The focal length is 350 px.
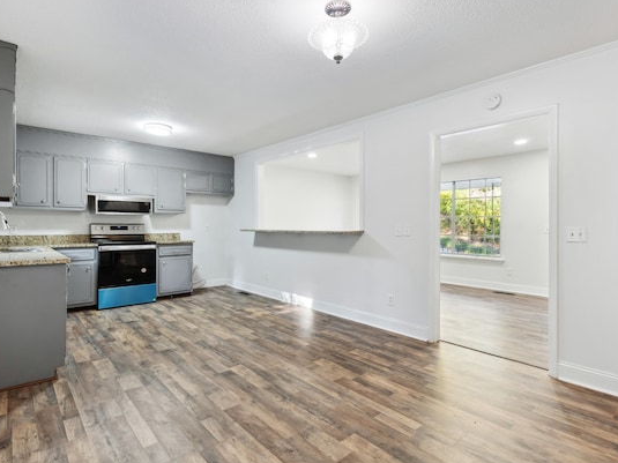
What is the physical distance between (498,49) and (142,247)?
4735 millimetres

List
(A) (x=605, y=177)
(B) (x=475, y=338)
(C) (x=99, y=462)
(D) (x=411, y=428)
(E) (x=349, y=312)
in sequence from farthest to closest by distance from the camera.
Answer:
(E) (x=349, y=312) > (B) (x=475, y=338) > (A) (x=605, y=177) > (D) (x=411, y=428) > (C) (x=99, y=462)

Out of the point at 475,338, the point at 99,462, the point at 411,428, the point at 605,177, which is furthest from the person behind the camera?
the point at 475,338

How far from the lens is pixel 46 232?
476cm

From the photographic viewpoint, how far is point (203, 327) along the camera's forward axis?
12.7 ft

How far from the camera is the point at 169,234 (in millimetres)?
5873

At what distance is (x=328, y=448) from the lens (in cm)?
182

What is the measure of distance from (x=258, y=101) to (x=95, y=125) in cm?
232

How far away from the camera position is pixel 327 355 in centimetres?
312

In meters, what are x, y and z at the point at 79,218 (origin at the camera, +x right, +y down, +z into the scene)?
(-3.38, -0.18, 5.00)

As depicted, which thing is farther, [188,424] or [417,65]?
[417,65]

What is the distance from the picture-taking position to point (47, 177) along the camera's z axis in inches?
177

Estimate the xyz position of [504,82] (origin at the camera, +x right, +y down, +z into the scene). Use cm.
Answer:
(164, -126, 301)

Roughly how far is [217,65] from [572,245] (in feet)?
10.00

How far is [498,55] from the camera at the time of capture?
104 inches

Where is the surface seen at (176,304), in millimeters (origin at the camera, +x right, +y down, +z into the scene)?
(-1921, 1051, 4953)

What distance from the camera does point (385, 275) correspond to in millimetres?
3912

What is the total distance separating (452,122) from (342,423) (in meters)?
2.76

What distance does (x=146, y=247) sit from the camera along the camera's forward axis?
16.4ft

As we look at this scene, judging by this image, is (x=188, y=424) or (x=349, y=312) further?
(x=349, y=312)

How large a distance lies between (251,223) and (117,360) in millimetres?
3343

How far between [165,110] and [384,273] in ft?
9.87

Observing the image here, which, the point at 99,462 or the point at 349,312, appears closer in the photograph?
the point at 99,462
